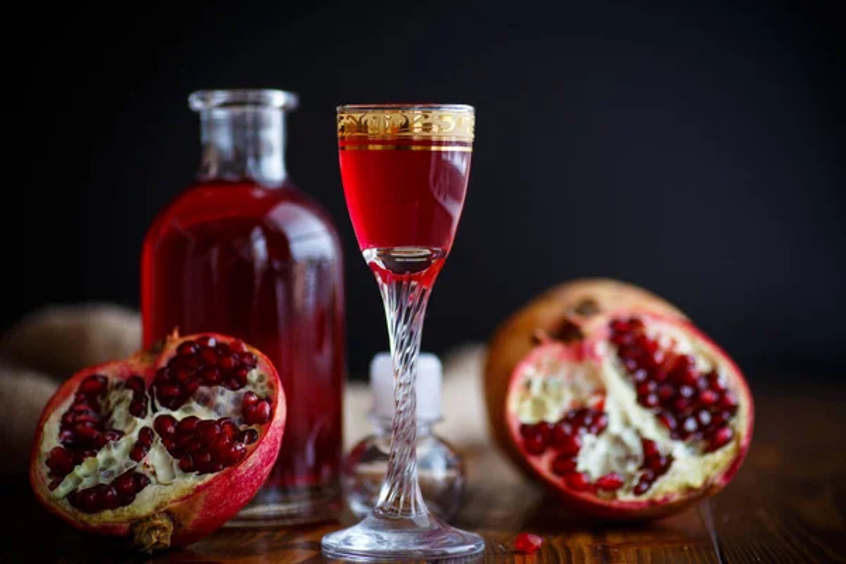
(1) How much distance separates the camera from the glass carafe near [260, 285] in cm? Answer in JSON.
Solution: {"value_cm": 63.1}
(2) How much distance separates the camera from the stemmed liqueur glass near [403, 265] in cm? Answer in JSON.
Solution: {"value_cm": 58.0}
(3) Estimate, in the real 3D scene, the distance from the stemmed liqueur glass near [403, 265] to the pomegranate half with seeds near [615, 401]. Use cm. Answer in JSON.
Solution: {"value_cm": 11.7}
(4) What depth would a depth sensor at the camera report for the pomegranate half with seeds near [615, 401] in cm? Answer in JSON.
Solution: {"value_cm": 64.7}
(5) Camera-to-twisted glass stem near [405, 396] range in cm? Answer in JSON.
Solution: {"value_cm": 58.8}
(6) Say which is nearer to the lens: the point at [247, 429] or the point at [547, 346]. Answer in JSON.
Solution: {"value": "point at [247, 429]"}
